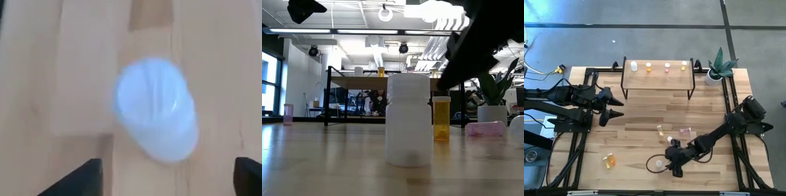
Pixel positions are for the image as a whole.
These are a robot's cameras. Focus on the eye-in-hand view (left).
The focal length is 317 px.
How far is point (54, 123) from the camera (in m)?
0.199
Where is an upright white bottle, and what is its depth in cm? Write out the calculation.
Pixel: (157, 121)
Edges: (124, 125), (192, 97)
Span in pixels = √((192 − 124)² + (125 − 97)²) = 74 px
Real span ≈ 3.0 cm
Distance = focal length × real span ÷ span in pixels = 317 × 3.0 ÷ 74 = 12.9 cm
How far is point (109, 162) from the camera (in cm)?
18.2
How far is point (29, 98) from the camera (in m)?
0.209
